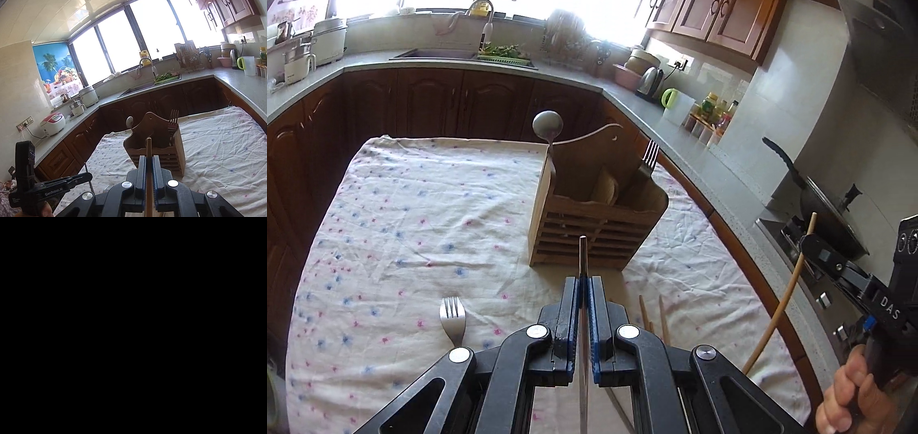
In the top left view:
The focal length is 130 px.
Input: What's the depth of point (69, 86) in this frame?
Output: It's 2.08 m away.
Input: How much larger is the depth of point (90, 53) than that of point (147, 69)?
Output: Around 0.41 m, I think.
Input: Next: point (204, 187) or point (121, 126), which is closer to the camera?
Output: Should be point (204, 187).
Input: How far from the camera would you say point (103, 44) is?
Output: It's 2.07 m away.
